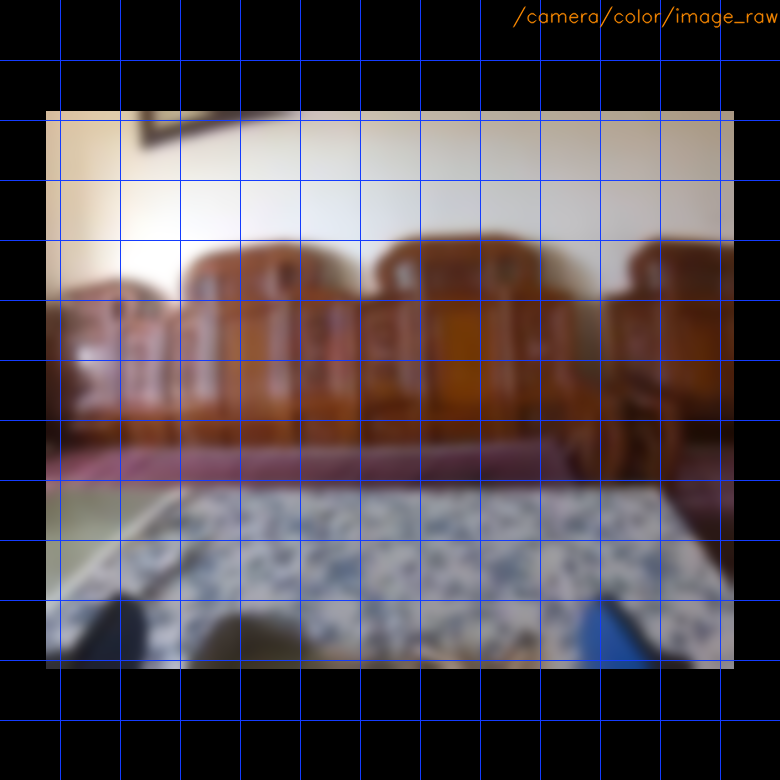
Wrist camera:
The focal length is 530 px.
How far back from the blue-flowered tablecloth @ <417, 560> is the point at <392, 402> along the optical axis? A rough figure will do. The point at <392, 402> is 91 centimeters farther back.
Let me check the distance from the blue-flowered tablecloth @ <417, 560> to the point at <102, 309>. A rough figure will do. My estimate is 171 centimeters.
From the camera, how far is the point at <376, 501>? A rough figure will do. Estimated at 97 centimeters.
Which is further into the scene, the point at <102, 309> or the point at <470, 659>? Farther: the point at <102, 309>
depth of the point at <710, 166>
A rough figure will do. I'd estimate 145 centimeters.
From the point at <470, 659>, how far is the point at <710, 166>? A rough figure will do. Looks like 174 centimeters.
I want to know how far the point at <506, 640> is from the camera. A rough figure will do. The depth is 55 centimeters.
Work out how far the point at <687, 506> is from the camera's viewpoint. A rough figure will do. 101 centimeters.
